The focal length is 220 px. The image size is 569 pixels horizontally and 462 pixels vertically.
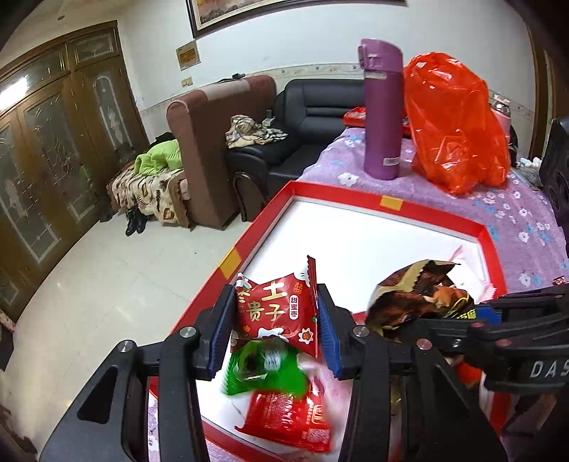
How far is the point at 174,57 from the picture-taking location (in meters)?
1.654

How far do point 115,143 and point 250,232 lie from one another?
10.127 ft

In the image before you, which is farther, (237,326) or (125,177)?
(125,177)

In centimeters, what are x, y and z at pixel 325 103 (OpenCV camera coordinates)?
(35.7, -90.3, 130.7)

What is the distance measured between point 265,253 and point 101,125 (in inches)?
120.93

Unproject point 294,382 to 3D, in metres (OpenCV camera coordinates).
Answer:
(0.012, 0.084, 0.103)

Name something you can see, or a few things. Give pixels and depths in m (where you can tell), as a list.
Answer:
- purple flowered tablecloth [512,203]
- red-rimmed tray [359,199]: 0.239 m

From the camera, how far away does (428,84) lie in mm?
226

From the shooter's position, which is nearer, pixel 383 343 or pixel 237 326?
pixel 383 343

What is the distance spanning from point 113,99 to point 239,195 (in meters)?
2.454

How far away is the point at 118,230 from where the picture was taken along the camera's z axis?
183.5 centimetres

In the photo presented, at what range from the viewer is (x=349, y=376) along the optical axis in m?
0.063

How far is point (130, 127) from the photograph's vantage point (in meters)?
2.294

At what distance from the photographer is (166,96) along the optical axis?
2.055m

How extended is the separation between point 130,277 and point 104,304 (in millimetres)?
297

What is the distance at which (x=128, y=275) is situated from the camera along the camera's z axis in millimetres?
1325

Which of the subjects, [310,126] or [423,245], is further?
[310,126]

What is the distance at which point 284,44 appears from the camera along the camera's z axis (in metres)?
1.289
